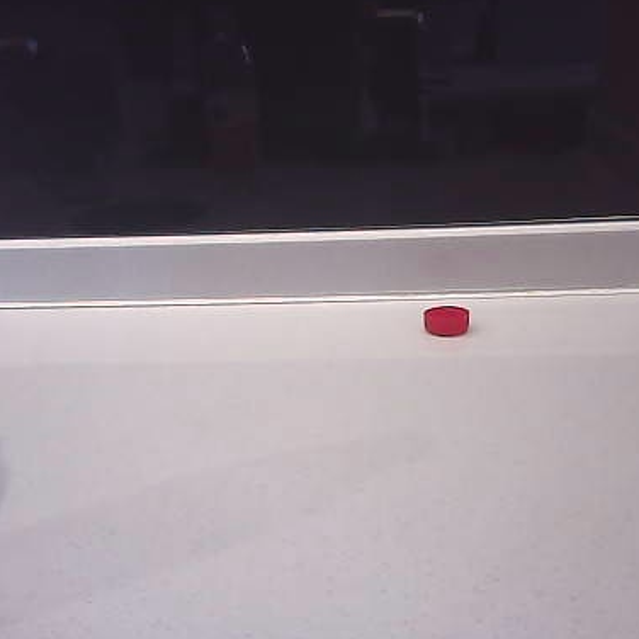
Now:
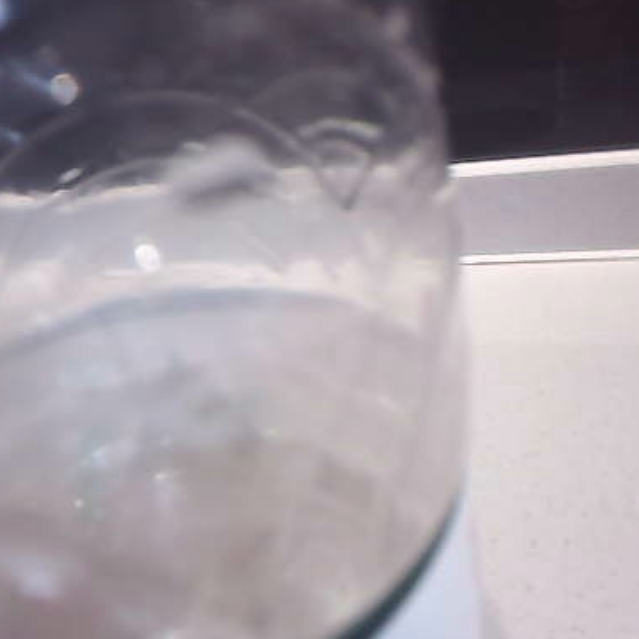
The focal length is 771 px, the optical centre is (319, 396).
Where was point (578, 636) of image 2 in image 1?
[43, 476]
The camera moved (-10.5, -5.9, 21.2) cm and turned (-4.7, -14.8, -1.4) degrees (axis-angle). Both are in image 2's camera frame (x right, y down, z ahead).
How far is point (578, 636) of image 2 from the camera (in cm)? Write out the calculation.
In image 1: (43, 476)
Lens distortion: small
Without the rotation = (43, 476) rotated by (4.7, 14.8, 1.4) degrees = (253, 405)
Shift in x = 253 − 578 = -325 px
Pixels from centre = 253 − 319 = -66 px
Depth = (focal length × move right − pixels from centre × move ahead) / shift = (771 × (-10.5) − (-66) × 21.2) / (-325) = (-8095.5 − (-1399.2)) / (-325) = -6696.3 / (-325) = 20.6 cm
